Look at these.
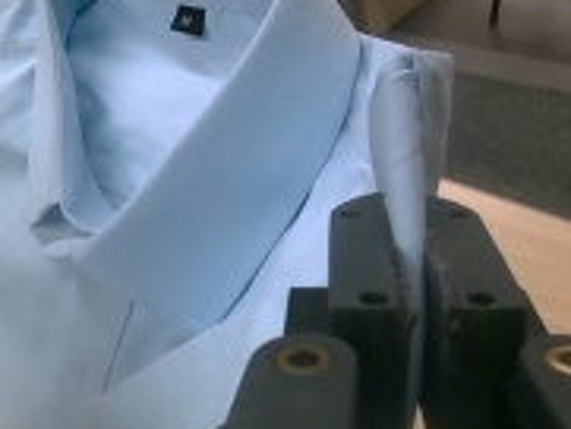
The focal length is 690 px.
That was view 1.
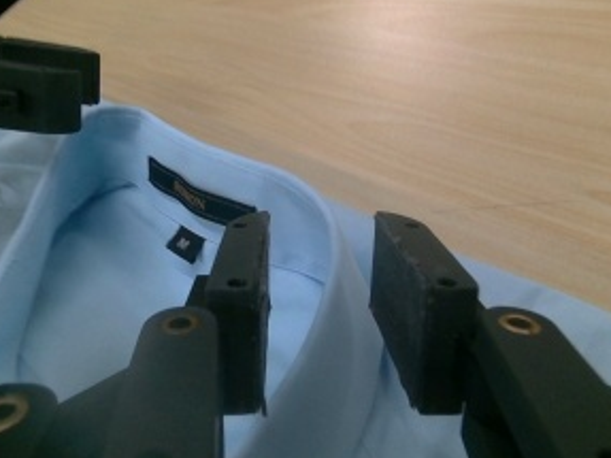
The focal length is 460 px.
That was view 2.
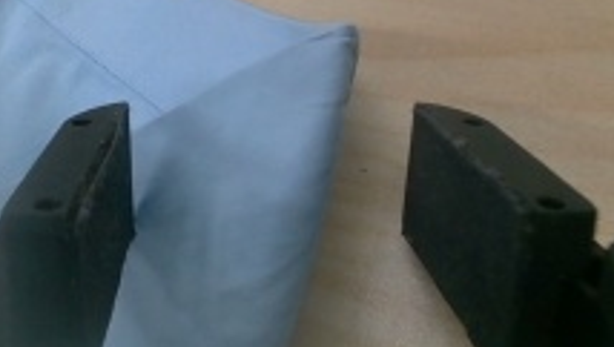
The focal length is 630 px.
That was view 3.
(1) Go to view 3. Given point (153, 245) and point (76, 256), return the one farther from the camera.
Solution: Point (153, 245).
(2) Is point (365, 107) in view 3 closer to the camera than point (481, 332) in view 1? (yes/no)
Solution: No.
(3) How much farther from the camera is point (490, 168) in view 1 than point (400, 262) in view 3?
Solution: 1.4 metres.
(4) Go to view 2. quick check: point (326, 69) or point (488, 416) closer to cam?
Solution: Point (488, 416).
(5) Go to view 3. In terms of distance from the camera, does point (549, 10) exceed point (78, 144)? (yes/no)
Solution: Yes.
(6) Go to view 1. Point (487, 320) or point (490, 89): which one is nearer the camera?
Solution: Point (487, 320).
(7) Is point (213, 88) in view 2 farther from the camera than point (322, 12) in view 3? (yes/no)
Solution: Yes.
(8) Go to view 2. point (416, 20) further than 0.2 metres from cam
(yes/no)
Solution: Yes.
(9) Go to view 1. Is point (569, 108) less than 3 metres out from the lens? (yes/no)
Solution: Yes.
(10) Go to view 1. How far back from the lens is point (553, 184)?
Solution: Approx. 1.4 metres.
